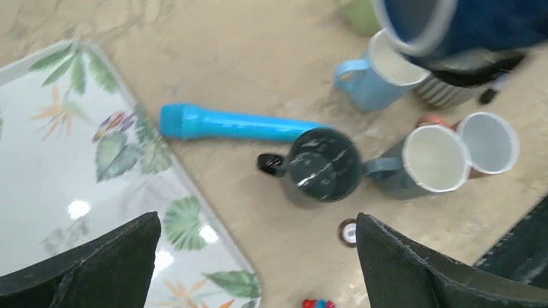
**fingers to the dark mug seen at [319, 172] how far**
29.7 cm

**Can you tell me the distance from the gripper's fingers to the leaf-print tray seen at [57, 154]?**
38.3 cm

